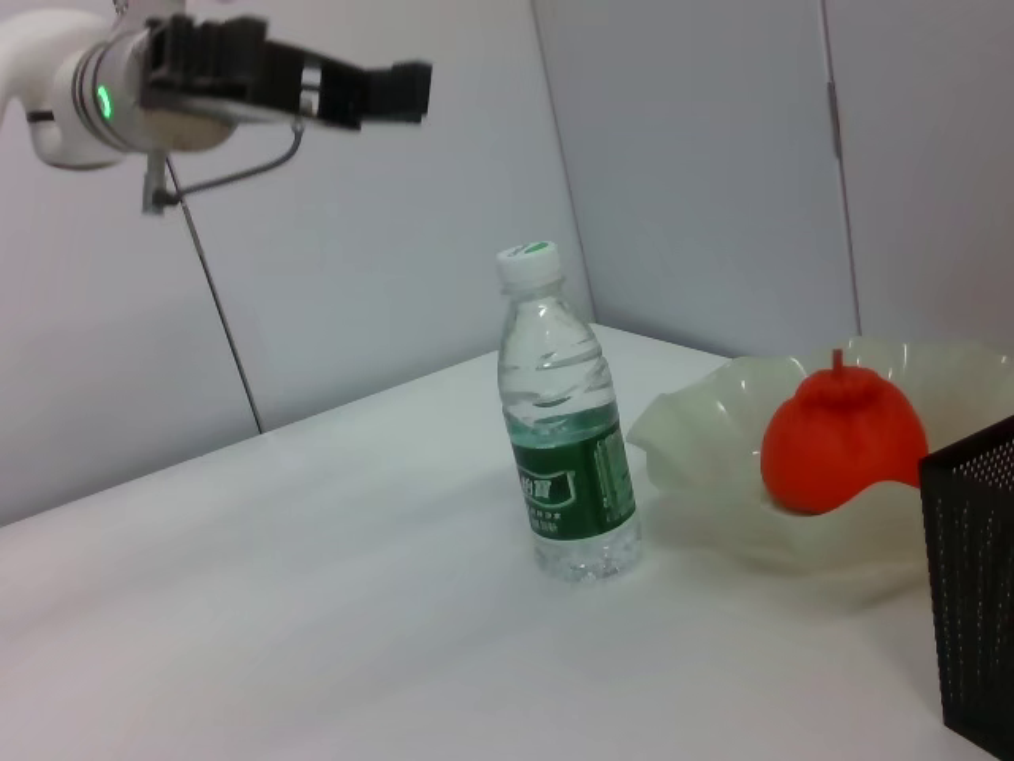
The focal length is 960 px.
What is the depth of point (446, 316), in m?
0.967
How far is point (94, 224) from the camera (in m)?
0.817
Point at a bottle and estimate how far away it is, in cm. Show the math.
Location: (558, 395)
Opposite edges: (527, 246), (594, 579)
Apparent span = sqrt((594 - 527)^2 + (579 - 246)^2) = 340 px
Real span: about 18.1 cm
Distance from the camera = focal length * real span / apparent span = 960 * 18.1 / 340 = 51.1 cm
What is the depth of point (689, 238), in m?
0.813
